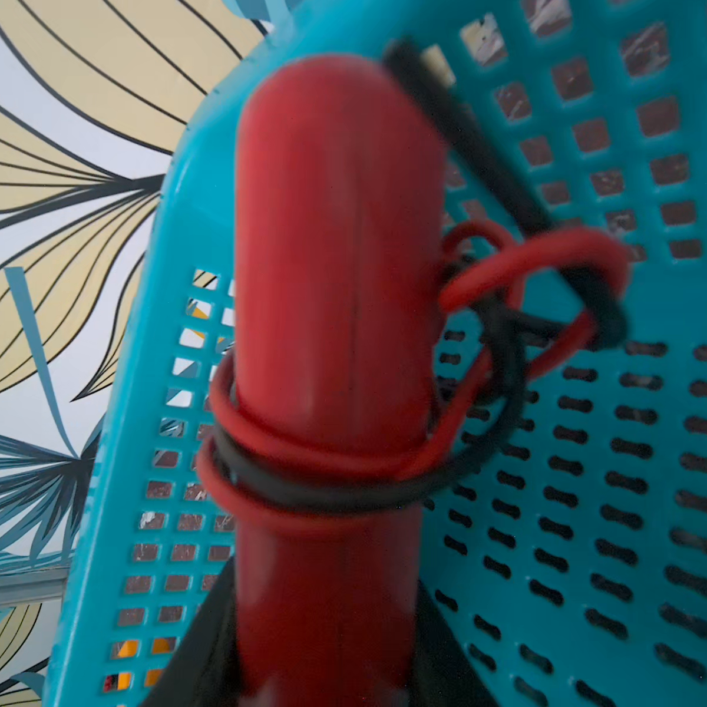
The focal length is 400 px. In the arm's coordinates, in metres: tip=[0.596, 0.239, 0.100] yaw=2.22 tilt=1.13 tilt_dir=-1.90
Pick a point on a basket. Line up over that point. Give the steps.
Basket: at (660, 558)
Where the gripper would land: (475, 560)
Gap right in the image ≈ 0.052 m
Gap up in the image ≈ 0.004 m
Image right, in the arm's axes = (cos(yaw), sin(yaw)) = (cos(2.22), sin(2.22)) = (-0.605, 0.797)
Image up, in the arm's axes = (-sin(yaw), cos(yaw)) = (-0.797, -0.605)
Move = gap right × image right + gap up × image up = 0.052 × (-0.605, 0.797) + 0.004 × (-0.797, -0.605) = (-0.035, 0.039) m
New position = tip + move = (0.596, 0.239) + (-0.035, 0.039) = (0.561, 0.278) m
Length of the move = √((-0.035)² + 0.039²) = 0.052 m
Lined up to begin with (within 0.02 m)? 0.052 ≥ 0.02, so no
